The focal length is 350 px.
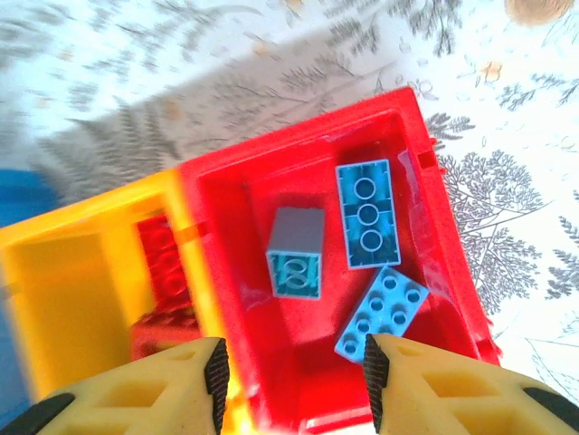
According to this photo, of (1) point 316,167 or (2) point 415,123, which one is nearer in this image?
(2) point 415,123

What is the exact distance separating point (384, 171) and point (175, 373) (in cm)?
17.6

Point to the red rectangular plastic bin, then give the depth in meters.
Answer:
(298, 134), 0.167 meters

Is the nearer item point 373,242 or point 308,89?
point 373,242

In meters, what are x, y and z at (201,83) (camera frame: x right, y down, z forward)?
(-0.066, -0.096, 0.254)

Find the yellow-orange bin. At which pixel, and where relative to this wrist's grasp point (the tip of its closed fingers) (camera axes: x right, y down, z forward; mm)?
[72, 299], offset (-142, 17, 131)

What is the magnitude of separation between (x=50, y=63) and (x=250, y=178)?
0.188 meters

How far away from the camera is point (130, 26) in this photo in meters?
0.260

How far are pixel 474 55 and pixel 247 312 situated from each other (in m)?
0.212

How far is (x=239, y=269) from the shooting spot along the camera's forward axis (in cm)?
19.2

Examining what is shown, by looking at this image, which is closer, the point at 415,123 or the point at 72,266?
the point at 415,123

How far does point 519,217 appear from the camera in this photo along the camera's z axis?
226 mm

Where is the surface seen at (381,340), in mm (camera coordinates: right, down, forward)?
(21, 30, 85)

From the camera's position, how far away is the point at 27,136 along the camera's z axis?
0.909ft

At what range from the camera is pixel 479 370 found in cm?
6.9

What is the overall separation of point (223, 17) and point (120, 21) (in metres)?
0.080

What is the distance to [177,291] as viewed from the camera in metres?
0.239

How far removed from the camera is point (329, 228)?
24.2 centimetres

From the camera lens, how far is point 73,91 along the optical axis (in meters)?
0.269
